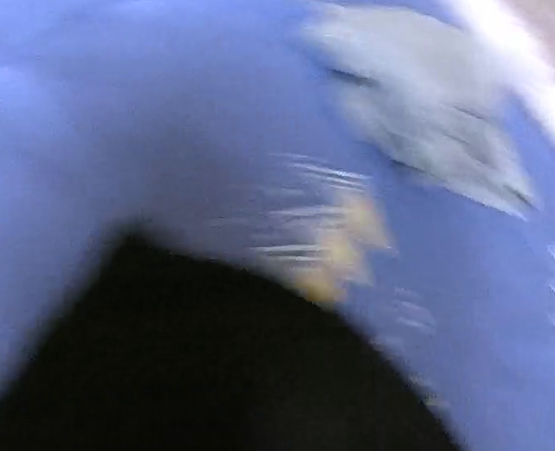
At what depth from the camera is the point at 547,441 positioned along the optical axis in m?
0.439

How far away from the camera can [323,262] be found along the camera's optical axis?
1.235 ft

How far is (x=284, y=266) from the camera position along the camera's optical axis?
13.91 inches

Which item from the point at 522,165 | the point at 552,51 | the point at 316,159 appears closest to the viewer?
the point at 316,159

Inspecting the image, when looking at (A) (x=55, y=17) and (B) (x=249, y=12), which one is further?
(B) (x=249, y=12)

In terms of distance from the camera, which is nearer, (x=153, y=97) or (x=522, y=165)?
(x=153, y=97)

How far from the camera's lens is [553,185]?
0.733 m

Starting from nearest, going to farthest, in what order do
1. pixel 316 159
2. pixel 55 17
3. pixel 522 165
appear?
pixel 55 17 → pixel 316 159 → pixel 522 165

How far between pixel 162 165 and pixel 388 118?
7.29 inches

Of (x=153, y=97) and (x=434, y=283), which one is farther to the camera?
(x=434, y=283)

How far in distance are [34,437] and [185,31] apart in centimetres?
28.8

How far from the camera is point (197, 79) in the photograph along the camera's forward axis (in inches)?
15.33

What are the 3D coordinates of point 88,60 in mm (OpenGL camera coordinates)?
(-113, 100, -338)

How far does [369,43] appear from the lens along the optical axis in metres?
0.457

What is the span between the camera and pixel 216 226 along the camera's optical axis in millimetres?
337

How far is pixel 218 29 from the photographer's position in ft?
1.410

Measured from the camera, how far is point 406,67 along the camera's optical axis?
431 mm

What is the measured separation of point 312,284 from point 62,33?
0.216 metres

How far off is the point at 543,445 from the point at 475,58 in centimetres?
35.4

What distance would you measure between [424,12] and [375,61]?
0.336 metres

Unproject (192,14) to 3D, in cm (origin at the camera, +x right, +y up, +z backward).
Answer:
(-6.6, 15.4, -42.0)

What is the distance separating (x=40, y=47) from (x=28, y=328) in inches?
6.57

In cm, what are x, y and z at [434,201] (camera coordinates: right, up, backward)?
(13.2, 2.2, -50.5)
